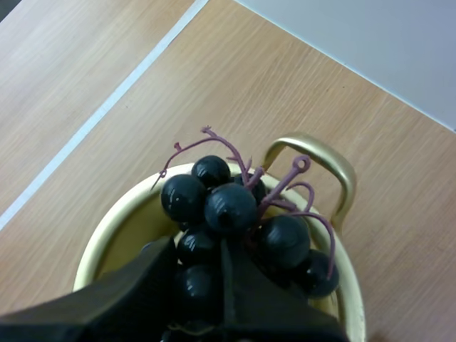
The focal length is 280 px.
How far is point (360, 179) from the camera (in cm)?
21.3
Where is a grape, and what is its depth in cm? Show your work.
Position in the image: (228, 209)
Edge pixels: (204, 209), (256, 209)
Apparent size = 256 − 204 = 52 px
Real size ≈ 2.1 cm
Depth = focal length × real size / apparent size = 280 × 2.1 / 52 = 11.3 cm
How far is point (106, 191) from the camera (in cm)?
26.2
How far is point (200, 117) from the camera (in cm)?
25.8
